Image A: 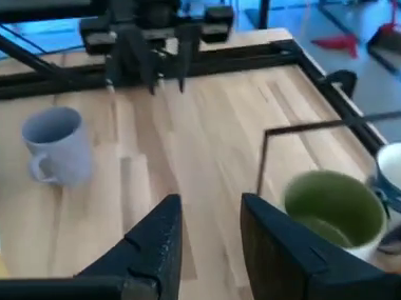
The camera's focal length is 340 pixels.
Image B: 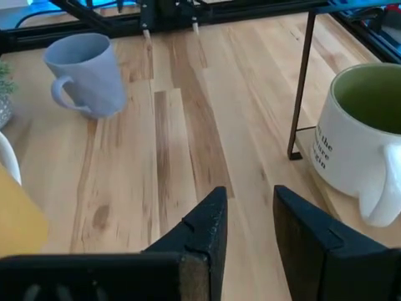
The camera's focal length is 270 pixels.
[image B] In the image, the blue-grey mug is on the left.
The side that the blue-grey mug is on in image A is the left.
